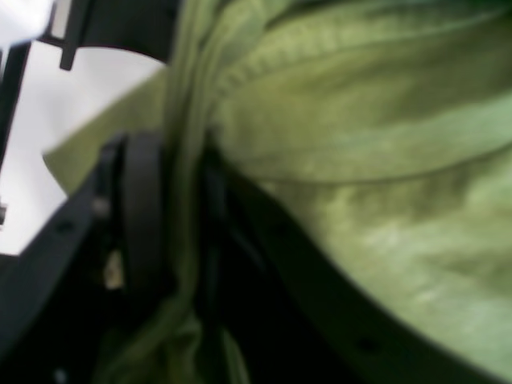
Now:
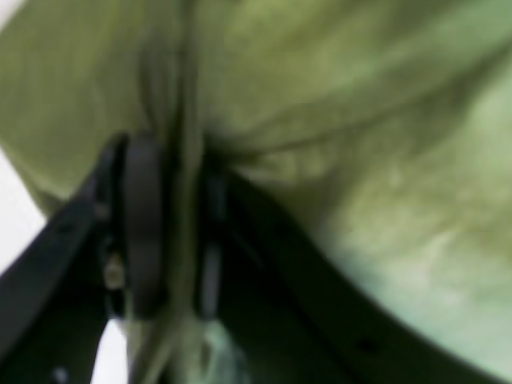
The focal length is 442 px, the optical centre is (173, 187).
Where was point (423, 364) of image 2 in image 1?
on the gripper
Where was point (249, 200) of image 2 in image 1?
on the gripper
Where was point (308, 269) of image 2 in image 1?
on the gripper
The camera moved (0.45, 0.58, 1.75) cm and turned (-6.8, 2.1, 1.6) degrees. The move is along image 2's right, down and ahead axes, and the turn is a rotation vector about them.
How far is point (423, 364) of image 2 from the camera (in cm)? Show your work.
In image 1: it moves with the camera, so can't triangulate
Depth: about 5.5 cm
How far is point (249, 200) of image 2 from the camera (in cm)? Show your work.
In image 1: it moves with the camera, so can't triangulate
Depth: about 9.2 cm
